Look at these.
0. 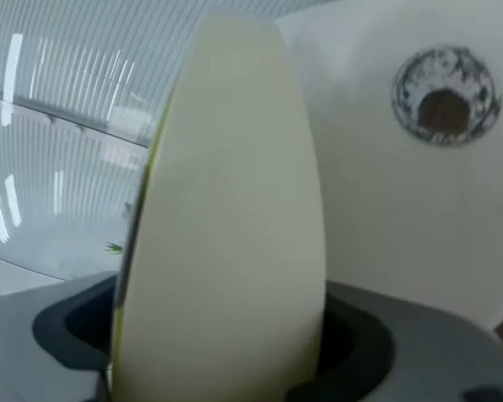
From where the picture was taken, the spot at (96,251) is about 73.6 cm away.
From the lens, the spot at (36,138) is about 32.4 cm away.
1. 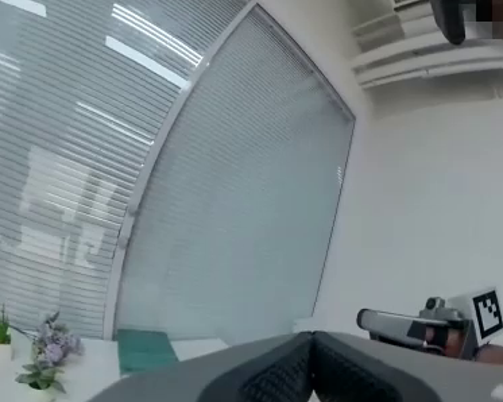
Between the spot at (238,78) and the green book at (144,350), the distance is 106.9 cm.
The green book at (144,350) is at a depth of 49.8 cm.
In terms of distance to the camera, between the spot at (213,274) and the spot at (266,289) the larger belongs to the spot at (266,289).
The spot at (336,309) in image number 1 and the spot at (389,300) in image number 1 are 33.7 cm apart.
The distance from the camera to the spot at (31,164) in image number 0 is 35.8 cm.
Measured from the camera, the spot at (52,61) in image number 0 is 22.9 cm away.
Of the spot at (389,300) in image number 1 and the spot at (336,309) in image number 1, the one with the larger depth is the spot at (336,309) in image number 1.
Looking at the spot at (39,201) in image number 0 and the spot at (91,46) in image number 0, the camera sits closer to the spot at (91,46) in image number 0.
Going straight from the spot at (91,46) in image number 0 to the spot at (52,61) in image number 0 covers 13.3 cm.
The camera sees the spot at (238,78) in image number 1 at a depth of 90.9 cm.
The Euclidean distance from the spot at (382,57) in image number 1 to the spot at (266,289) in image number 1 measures 182.8 cm.
